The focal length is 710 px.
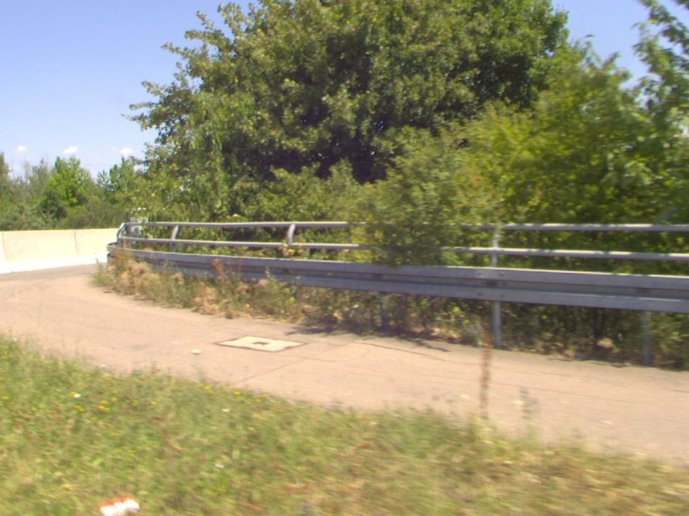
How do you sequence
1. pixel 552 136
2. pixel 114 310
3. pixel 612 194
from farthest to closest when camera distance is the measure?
pixel 114 310 > pixel 552 136 > pixel 612 194

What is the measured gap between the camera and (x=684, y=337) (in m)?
6.65

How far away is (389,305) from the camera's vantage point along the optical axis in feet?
25.3

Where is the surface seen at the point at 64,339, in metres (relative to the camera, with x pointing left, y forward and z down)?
(2.94, 7.25, 0.83)

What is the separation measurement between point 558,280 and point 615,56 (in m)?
2.76

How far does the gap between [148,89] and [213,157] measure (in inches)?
99.8

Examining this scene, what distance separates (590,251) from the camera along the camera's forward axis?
24.1 ft

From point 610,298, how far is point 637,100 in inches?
109

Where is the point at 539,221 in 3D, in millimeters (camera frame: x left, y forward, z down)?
(-1978, 7501, -372)

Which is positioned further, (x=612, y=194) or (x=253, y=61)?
(x=253, y=61)

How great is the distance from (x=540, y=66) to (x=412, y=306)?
797 cm

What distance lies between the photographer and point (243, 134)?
40.4ft

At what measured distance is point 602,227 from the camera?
7.45 m

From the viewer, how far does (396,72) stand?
38.9 feet

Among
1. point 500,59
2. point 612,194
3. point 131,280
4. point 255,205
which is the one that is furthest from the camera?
point 500,59

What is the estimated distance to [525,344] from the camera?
24.3ft

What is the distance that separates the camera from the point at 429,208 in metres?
7.53

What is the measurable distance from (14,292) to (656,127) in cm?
981

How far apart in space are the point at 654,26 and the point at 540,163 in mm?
1759

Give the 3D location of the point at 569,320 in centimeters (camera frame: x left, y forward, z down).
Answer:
(-277, 920, 73)

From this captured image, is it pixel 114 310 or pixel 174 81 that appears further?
pixel 174 81

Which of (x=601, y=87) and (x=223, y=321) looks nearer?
(x=601, y=87)

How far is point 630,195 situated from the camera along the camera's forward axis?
301 inches
